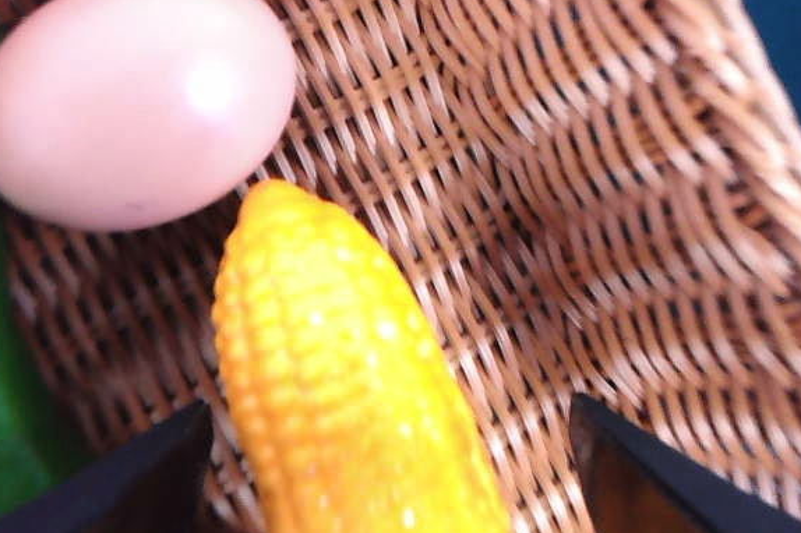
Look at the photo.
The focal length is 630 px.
In the wrist camera view, aligning the jaws with the pale egg near column 133, row 94 takes a move of 0.046 m left and 0.060 m up.
Your fingertips get to the corn near column 356, row 402 if you move the hand 0.007 m left, 0.011 m up and 0.013 m back.
The image puts the pale egg near column 133, row 94 at a depth of 0.109 m.
